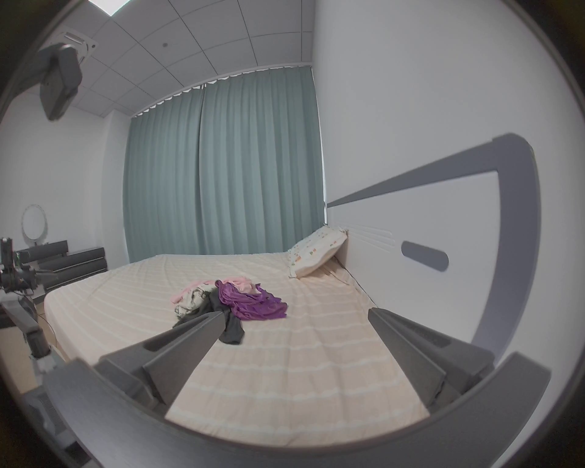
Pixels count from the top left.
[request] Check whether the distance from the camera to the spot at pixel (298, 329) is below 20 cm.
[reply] Nope.
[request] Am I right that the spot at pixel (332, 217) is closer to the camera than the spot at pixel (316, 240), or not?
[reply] Nope.
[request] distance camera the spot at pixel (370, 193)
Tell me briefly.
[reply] Around 54.7 cm.
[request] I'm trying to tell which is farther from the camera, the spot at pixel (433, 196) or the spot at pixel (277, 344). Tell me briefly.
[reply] Farther: the spot at pixel (277, 344)
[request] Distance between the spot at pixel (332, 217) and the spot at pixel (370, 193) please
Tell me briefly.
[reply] About 67.6 cm, straight-line.
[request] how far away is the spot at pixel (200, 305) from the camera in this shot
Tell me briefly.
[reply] Roughly 54.0 cm.
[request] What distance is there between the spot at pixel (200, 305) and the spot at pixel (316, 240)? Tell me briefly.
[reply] Somewhere around 76.0 cm.
